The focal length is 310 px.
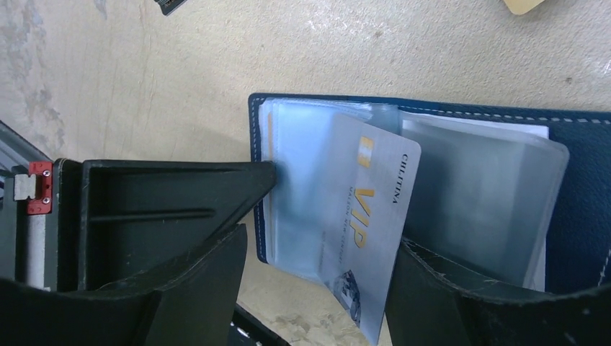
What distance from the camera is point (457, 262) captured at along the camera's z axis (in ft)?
0.421

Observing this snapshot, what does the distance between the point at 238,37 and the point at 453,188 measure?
12.9 cm

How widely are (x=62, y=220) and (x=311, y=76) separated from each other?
118mm

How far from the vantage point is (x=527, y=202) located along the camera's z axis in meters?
0.110

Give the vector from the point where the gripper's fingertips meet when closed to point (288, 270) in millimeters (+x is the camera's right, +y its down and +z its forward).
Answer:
(-11, 28, 32)

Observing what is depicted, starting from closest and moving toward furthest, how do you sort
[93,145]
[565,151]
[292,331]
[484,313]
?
[484,313] < [565,151] < [292,331] < [93,145]

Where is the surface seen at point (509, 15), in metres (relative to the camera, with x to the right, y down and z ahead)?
(0.067, -0.054, 0.104)

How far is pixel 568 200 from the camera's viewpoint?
106 millimetres

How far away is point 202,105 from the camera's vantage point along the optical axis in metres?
0.194

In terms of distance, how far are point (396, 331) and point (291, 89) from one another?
11.6 centimetres

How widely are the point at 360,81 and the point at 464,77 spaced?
0.137ft

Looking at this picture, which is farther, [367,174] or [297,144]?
[297,144]

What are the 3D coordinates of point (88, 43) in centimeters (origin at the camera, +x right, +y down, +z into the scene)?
(-17.4, -10.4, 24.2)

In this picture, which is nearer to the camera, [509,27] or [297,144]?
[509,27]

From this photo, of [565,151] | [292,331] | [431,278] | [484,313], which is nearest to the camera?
[484,313]

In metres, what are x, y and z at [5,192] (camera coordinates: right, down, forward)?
(-0.108, 0.006, 0.110)

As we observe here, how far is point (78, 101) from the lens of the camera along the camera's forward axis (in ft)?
0.905

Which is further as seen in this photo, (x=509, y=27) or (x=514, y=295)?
(x=509, y=27)

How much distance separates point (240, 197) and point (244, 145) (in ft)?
0.155

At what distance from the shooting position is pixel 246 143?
0.184 metres

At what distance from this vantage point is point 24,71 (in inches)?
12.52

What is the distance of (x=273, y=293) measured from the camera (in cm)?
21.1

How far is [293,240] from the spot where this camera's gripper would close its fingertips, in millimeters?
24

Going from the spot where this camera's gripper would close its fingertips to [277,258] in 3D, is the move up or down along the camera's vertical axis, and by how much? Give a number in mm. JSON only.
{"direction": "down", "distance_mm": 20}

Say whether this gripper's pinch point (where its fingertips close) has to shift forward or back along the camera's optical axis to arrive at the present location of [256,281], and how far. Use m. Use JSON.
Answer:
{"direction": "forward", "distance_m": 0.069}

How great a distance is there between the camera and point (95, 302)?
0.146 ft

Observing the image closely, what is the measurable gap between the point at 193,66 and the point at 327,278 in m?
0.146
